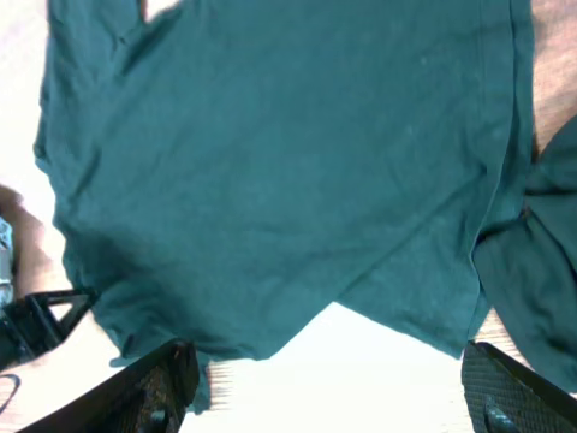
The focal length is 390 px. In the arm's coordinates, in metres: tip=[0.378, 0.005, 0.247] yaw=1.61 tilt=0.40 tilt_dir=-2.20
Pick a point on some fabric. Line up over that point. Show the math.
Fabric: pixel (283, 146)
Spot straight below the gripper: (426, 204)
Gap right in the picture ≈ -0.136 m
Gap up in the picture ≈ 0.048 m
Picture right, in the arm's axes = (cos(yaw), sin(yaw)) = (cos(1.61), sin(1.61)) = (-0.039, 0.999)
Picture up, in the arm's axes = (-sin(yaw), cos(yaw)) = (-0.999, -0.039)
Move = gap right × picture right + gap up × picture up = -0.136 × (-0.039, 0.999) + 0.048 × (-0.999, -0.039) = (-0.043, -0.138) m
Target = tip + move = (0.378, 0.005) + (-0.043, -0.138) = (0.335, -0.133) m
Length of the move = √((-0.043)² + (-0.138)²) = 0.145 m
Lined up before moving (within 0.02 m)? 0.145 ≥ 0.02, so no
